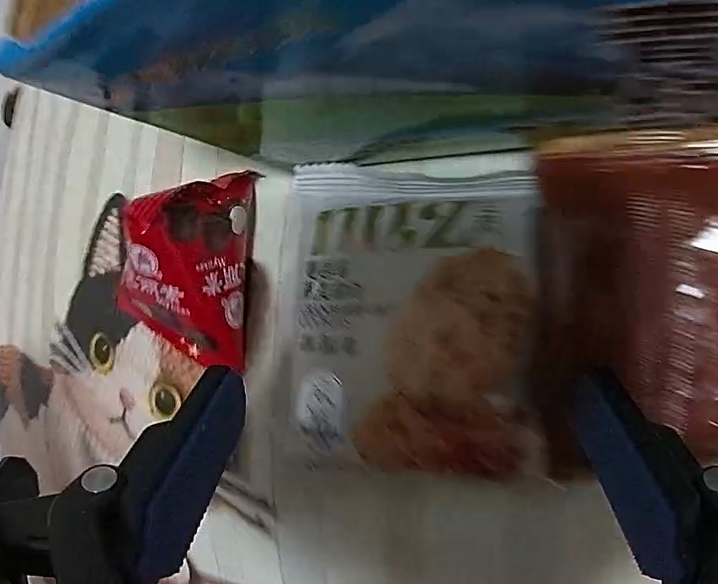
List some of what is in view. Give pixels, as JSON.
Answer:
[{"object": "small red packet", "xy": [192, 270]}, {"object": "white cookie packet", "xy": [412, 321]}, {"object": "dark red packet", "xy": [664, 296]}]

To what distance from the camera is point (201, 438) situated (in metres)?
0.094

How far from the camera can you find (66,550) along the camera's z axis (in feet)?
0.197

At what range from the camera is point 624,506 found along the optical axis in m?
0.081

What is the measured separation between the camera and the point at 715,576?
0.165 feet

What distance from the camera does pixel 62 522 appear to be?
6.5 cm

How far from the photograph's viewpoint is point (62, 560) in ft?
0.191

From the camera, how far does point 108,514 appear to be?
0.070 meters
